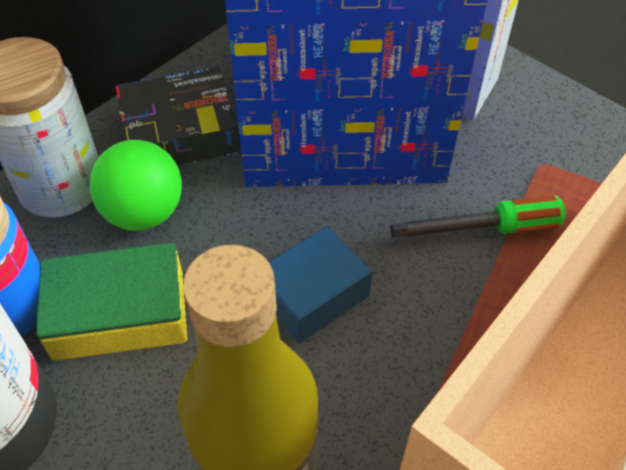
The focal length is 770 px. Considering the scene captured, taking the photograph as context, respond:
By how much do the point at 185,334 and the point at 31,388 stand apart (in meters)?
0.103

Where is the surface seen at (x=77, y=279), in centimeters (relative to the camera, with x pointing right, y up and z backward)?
(-15.0, -2.8, -48.4)

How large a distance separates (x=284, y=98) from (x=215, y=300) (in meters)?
0.277

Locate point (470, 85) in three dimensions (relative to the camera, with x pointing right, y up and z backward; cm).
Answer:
(12.0, 11.3, -58.9)

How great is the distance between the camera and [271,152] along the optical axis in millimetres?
543

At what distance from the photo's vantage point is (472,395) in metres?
0.317

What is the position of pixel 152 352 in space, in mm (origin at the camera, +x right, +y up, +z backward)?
(-104, -76, -494)

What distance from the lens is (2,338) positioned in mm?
384

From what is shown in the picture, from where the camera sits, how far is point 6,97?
461mm

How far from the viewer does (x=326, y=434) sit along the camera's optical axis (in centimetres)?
46.2

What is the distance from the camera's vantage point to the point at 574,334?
497 millimetres

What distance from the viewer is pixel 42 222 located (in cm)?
55.5

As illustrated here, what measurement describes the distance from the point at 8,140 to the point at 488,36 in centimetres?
33.6

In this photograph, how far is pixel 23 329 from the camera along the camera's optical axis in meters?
0.490

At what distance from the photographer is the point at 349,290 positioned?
490 mm
